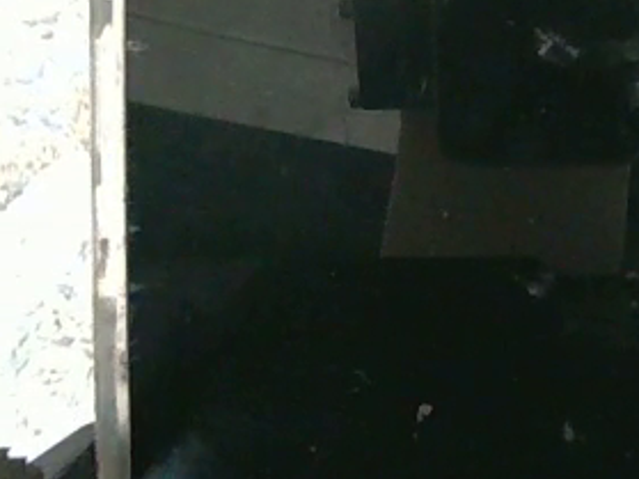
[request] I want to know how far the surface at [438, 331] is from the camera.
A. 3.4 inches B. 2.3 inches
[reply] A
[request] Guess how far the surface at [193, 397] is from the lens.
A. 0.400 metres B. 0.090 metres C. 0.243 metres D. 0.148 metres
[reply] B
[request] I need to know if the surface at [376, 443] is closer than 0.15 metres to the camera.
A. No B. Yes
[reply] B
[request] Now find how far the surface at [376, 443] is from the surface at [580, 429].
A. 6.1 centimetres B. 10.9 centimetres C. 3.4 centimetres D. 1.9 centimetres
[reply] D
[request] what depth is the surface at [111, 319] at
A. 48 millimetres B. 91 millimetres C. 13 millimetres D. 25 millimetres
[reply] B
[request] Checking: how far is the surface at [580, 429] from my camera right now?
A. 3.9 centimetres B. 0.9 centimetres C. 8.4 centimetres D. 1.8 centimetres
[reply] C
